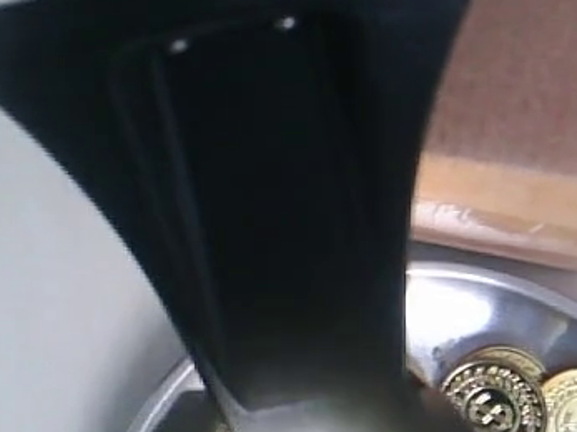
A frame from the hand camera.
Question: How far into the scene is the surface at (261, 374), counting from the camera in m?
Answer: roughly 0.100 m

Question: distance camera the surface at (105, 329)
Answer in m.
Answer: roughly 0.276 m

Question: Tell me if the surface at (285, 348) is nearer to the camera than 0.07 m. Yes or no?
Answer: no

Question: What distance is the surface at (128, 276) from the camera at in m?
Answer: roughly 0.279 m

